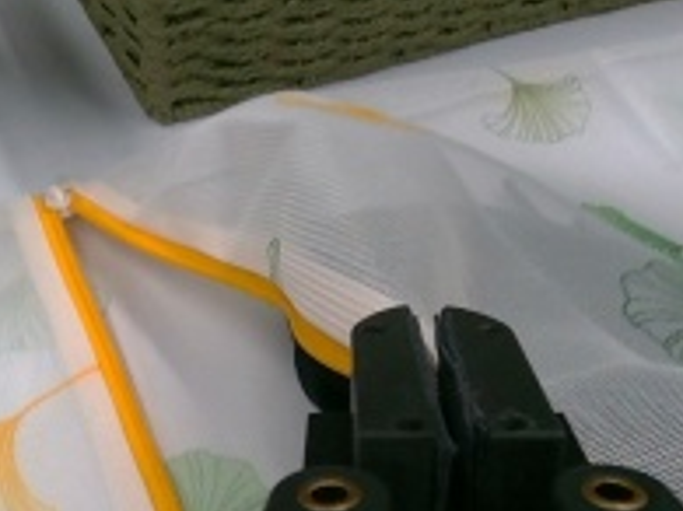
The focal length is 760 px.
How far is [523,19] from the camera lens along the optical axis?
0.362 meters

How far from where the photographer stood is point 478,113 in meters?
0.325

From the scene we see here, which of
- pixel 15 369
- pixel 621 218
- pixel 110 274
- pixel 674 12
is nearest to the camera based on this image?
pixel 15 369

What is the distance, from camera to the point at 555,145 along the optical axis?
0.318m

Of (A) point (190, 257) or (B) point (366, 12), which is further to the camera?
(B) point (366, 12)

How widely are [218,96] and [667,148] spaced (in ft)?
0.618

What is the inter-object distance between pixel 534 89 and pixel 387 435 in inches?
11.50

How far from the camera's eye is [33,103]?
298 millimetres

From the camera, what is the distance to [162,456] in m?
0.207

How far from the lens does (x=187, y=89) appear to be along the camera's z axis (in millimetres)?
292

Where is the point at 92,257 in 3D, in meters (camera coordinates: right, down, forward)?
(-0.080, 0.001, 0.249)

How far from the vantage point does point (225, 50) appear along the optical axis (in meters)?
0.288

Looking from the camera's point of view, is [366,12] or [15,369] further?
[366,12]

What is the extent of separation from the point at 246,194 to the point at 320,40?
4.08 inches

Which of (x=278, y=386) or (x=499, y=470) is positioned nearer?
(x=499, y=470)

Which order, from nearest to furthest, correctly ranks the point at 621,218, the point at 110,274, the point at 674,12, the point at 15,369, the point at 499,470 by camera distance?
the point at 499,470 < the point at 15,369 < the point at 110,274 < the point at 621,218 < the point at 674,12

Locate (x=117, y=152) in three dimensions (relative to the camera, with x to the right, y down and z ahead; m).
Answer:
(-0.082, -0.037, 0.286)

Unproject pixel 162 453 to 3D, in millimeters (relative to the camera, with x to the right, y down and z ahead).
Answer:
(-49, 55, 208)

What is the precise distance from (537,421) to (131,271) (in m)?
0.192

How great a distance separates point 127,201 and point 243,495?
10.6 centimetres

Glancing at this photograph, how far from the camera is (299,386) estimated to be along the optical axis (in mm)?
225

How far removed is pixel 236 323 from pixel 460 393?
0.524 ft

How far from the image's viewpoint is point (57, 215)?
25.3 cm
